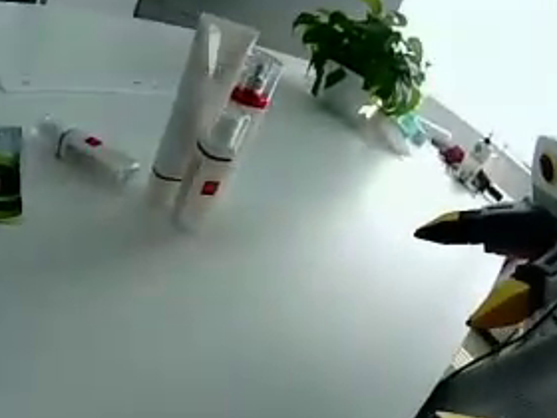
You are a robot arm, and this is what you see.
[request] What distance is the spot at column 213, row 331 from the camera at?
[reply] 29.8 cm.
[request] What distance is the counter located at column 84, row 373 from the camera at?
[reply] 21.6 cm.
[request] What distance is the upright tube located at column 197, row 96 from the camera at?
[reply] 34.4 cm.
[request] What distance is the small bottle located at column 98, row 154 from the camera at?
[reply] 37.2 cm.
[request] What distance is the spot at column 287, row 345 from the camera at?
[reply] 32.3 cm.
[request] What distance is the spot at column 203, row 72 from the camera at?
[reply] 33.5 cm.
